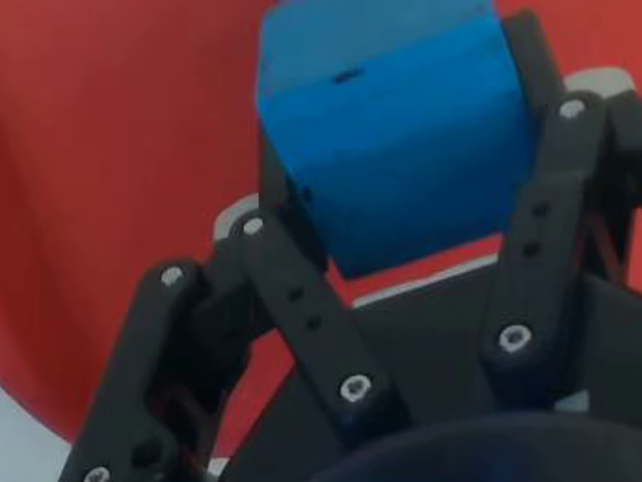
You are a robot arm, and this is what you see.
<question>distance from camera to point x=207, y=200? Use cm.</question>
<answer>Maybe 39.7 cm.</answer>
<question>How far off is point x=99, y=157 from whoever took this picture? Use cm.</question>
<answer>Point x=99, y=157 sits about 38.6 cm away.</answer>
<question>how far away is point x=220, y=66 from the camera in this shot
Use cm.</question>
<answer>About 36.0 cm from the camera.</answer>
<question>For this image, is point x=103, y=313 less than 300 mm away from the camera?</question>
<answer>No.</answer>
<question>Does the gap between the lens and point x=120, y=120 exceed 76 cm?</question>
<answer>No.</answer>
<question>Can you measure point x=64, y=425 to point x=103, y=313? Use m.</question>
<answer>About 0.051 m, straight-line.</answer>
